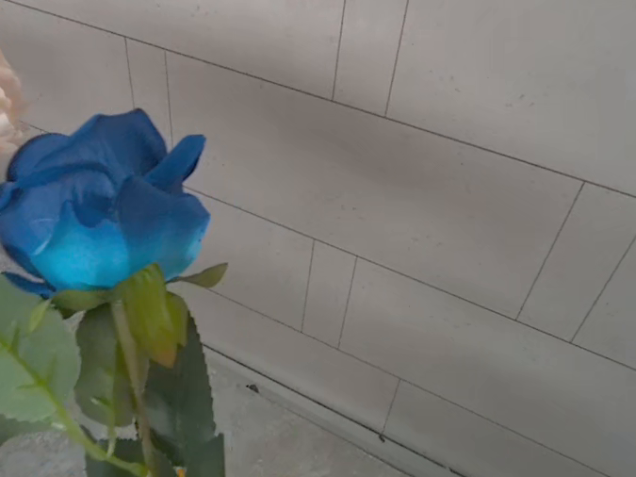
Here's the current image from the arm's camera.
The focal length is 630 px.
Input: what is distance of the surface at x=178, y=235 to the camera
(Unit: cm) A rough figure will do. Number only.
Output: 17
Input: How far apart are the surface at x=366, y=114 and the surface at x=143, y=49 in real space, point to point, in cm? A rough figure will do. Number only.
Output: 18
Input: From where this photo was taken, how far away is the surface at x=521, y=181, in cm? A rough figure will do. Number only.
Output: 42
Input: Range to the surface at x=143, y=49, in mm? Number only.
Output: 472
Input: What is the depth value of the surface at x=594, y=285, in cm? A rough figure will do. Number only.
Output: 45
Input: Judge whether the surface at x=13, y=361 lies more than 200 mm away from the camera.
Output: no
